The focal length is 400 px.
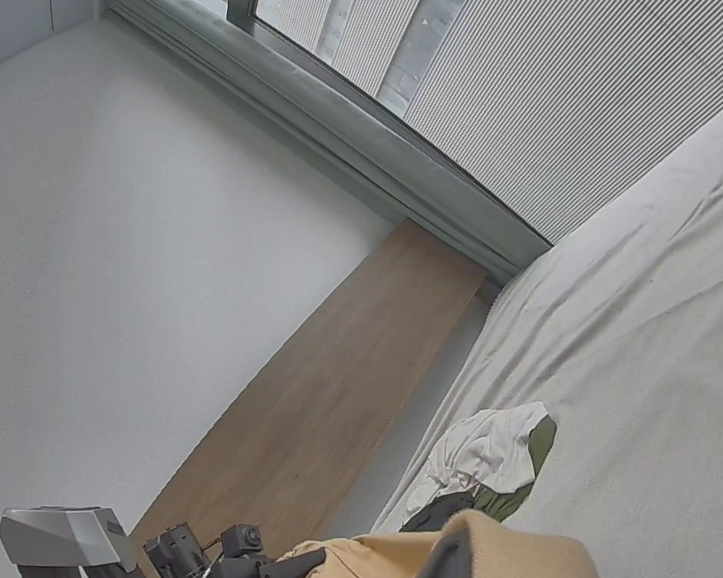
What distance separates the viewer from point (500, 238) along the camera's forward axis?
1.341 metres

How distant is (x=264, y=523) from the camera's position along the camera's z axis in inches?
36.02

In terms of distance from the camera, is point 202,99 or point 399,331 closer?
point 399,331

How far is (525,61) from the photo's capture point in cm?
103.8

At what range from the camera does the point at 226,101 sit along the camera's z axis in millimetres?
1703

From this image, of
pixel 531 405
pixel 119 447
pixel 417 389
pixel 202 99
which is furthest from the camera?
pixel 202 99

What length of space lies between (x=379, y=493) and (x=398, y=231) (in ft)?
3.025

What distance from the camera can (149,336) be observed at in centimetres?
117.0

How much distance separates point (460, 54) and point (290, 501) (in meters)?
1.386

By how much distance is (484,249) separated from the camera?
140.8 centimetres

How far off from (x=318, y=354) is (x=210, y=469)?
435 millimetres

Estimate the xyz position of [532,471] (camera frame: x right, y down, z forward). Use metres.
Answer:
(0.221, 0.248, 0.468)

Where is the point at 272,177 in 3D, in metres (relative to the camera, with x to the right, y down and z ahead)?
(-0.356, -0.431, 1.582)

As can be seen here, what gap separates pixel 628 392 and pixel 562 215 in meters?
0.998

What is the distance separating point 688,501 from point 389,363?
1.012 meters

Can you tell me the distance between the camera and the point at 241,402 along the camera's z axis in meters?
1.076

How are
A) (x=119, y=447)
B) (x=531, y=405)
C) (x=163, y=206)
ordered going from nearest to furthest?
(x=531, y=405), (x=119, y=447), (x=163, y=206)

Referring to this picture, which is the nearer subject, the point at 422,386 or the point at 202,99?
the point at 422,386

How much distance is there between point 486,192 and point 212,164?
1044mm

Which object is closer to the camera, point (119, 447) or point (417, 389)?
point (119, 447)

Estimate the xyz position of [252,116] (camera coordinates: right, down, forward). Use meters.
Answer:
(-0.482, -0.722, 1.670)

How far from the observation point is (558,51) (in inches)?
37.68

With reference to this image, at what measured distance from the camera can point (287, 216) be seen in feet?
4.956
